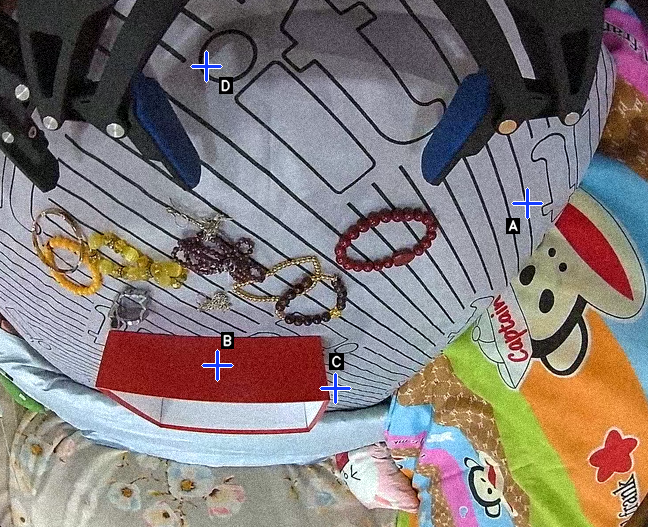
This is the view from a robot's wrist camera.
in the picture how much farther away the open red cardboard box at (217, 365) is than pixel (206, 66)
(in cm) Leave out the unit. 12.9
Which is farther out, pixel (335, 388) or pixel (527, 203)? pixel (335, 388)
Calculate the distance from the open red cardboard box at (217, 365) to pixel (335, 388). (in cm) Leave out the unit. 22.7
